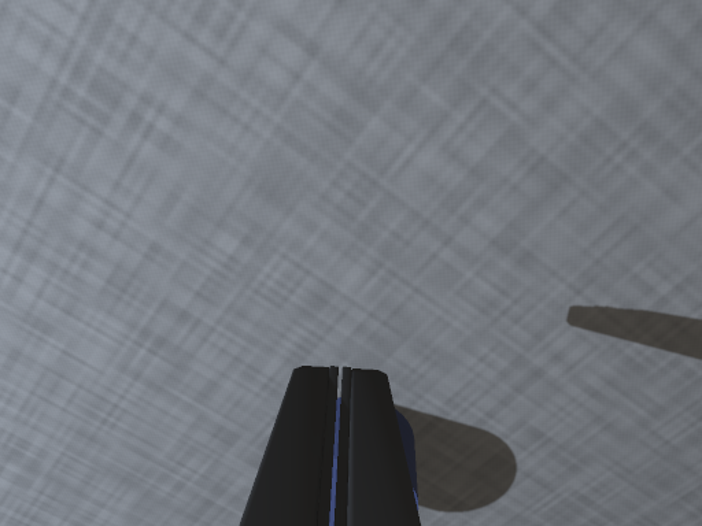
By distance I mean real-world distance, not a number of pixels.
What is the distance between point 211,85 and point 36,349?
0.101 m

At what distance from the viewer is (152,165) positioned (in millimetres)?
143

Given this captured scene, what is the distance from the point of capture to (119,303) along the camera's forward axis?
0.163 metres

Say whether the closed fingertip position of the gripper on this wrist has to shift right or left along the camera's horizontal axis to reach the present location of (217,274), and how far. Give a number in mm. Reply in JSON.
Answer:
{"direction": "left", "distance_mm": 35}

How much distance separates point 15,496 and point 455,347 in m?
0.167

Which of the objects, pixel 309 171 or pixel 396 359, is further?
pixel 396 359

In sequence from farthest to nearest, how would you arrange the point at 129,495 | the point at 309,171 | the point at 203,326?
the point at 129,495, the point at 203,326, the point at 309,171

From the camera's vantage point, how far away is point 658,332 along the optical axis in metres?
0.158

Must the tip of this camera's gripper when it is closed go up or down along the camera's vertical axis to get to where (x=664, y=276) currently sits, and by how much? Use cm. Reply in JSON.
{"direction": "up", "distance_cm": 1.9}

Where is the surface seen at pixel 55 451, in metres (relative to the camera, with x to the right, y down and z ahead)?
(-0.100, 0.064, 0.193)

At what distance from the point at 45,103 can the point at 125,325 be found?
0.211ft

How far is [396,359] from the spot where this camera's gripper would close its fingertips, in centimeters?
6.0

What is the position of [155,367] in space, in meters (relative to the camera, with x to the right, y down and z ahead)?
(-0.060, 0.032, 0.174)

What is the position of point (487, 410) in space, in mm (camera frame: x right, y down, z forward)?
(42, 45, 175)

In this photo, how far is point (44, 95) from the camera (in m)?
0.136

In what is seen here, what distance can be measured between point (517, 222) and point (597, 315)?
0.037 metres

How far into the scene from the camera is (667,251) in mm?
147

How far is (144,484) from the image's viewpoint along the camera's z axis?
0.198 metres

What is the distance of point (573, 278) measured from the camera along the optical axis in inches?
5.98

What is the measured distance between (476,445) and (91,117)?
146mm

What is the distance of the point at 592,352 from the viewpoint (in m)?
0.163

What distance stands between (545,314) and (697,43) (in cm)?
7.4

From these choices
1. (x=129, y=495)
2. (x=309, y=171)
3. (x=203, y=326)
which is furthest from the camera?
(x=129, y=495)

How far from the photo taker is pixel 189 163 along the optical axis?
14.3cm

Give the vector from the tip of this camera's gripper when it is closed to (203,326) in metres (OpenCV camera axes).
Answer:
(-0.041, -0.004, 0.056)

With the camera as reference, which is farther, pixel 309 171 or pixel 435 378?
pixel 435 378
